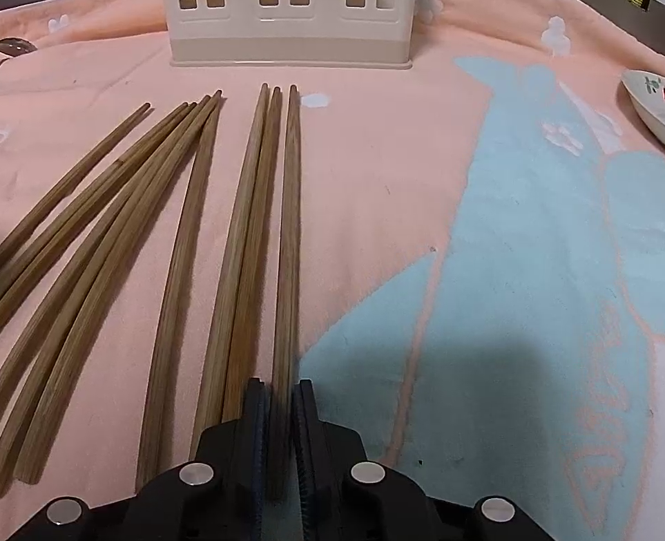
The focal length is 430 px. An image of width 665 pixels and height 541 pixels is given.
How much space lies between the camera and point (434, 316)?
151mm

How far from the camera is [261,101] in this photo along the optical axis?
24.6 centimetres

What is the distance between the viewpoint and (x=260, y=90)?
26.4 cm

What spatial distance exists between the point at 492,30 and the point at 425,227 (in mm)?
316

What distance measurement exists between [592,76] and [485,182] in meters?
0.280

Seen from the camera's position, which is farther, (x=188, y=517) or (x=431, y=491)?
(x=431, y=491)

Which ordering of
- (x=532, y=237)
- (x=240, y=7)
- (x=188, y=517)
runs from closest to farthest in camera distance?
(x=188, y=517), (x=532, y=237), (x=240, y=7)

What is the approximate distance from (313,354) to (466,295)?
0.064 metres

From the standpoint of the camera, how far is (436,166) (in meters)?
0.214

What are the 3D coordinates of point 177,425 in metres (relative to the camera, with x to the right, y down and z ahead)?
(-0.046, 0.047, 0.117)

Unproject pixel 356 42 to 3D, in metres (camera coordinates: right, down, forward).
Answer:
(0.023, -0.169, 0.284)

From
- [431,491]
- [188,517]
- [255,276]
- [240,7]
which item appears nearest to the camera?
[188,517]

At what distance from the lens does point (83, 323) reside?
13.4 centimetres

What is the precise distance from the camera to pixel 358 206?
188 millimetres

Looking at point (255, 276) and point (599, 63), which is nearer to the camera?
point (255, 276)

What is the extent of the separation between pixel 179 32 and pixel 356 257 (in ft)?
0.798

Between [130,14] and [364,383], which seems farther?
[130,14]

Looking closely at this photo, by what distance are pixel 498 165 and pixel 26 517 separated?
0.264 meters

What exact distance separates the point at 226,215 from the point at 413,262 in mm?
81

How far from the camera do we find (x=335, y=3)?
0.854 feet

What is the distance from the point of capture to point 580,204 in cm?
20.4

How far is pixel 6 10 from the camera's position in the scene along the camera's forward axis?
33.3 cm

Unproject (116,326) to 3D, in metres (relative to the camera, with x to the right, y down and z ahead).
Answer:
(-0.077, 0.020, 0.138)
